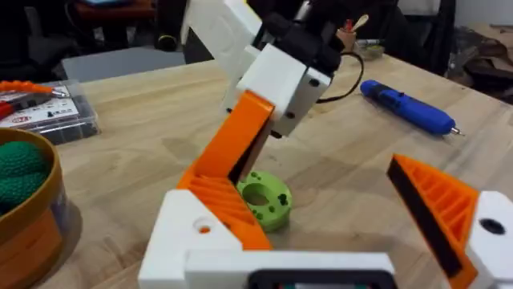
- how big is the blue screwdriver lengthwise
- I'd put the blue screwdriver at 223 millimeters.
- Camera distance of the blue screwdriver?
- 565 millimeters.
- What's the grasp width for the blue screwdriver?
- Close to 43 millimeters.
